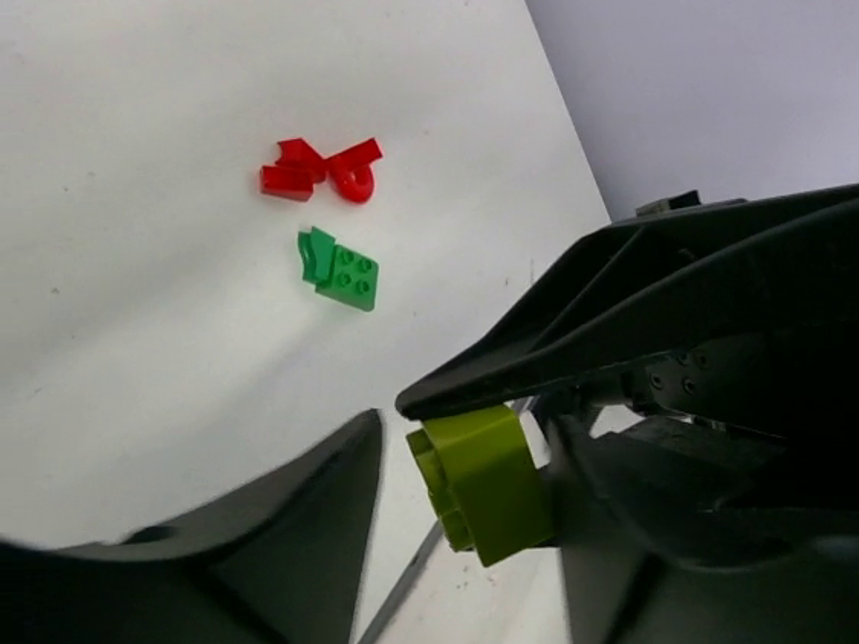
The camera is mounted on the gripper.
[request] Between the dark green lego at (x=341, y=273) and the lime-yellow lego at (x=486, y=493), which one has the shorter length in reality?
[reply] The lime-yellow lego.
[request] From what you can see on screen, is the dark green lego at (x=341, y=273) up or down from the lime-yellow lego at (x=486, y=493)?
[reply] Up.
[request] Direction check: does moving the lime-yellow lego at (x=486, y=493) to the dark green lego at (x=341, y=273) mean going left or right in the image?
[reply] Left.
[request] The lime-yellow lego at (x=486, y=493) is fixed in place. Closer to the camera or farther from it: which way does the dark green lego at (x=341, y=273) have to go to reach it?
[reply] Closer.
